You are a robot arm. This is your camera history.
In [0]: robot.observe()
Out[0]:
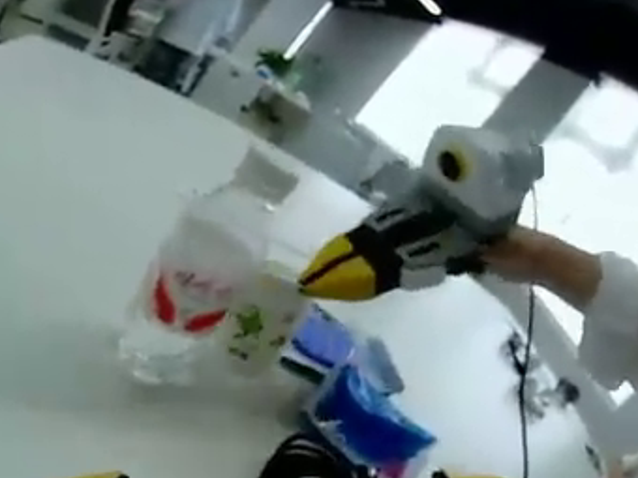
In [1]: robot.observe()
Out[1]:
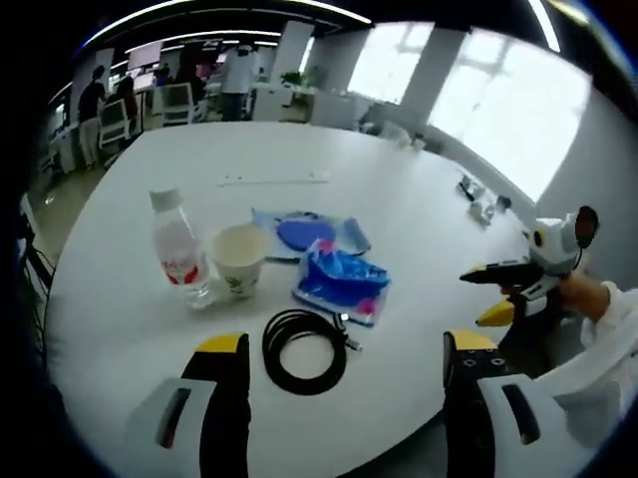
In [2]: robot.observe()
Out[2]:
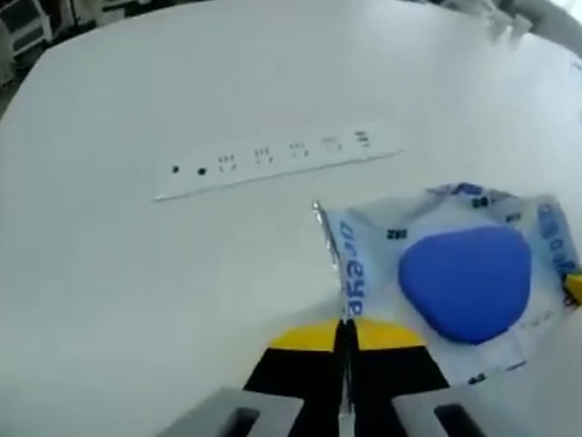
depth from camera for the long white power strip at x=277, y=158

0.33 meters.

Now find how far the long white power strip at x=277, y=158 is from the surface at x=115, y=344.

0.26 meters.

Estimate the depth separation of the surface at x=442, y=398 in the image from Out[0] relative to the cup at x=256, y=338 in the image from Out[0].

0.27 meters.

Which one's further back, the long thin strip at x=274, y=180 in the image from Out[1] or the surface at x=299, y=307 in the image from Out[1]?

The long thin strip at x=274, y=180 in the image from Out[1].

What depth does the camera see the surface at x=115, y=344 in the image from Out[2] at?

0.22 meters.

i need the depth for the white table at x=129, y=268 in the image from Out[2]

0.26 meters.

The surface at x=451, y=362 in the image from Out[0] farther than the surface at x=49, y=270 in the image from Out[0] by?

0.44 meters.

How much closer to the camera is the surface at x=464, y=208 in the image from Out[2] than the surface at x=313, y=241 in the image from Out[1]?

0.20 meters.

